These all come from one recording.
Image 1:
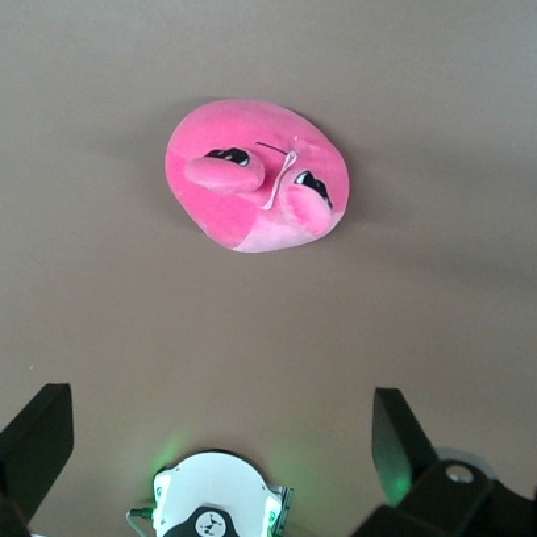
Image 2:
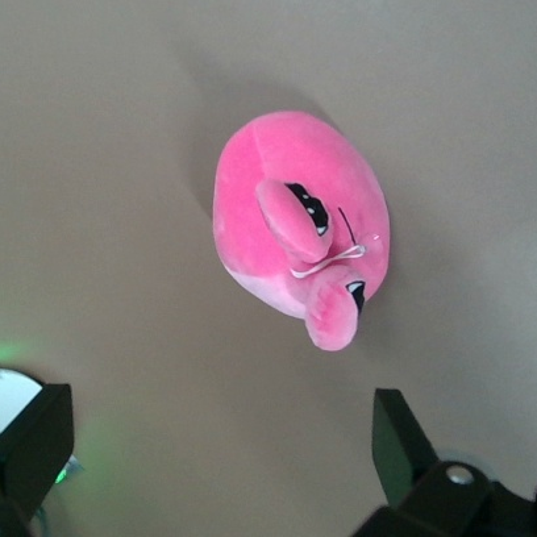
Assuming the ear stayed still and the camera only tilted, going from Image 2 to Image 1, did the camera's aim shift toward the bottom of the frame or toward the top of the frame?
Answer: Toward the bottom of the frame.
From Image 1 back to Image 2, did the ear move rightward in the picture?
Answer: Yes.
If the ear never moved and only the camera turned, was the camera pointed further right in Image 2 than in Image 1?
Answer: No.
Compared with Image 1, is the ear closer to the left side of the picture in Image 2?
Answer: No.
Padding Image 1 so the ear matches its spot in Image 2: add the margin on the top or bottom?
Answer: Top.
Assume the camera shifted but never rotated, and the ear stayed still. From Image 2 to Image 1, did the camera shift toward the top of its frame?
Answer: No.
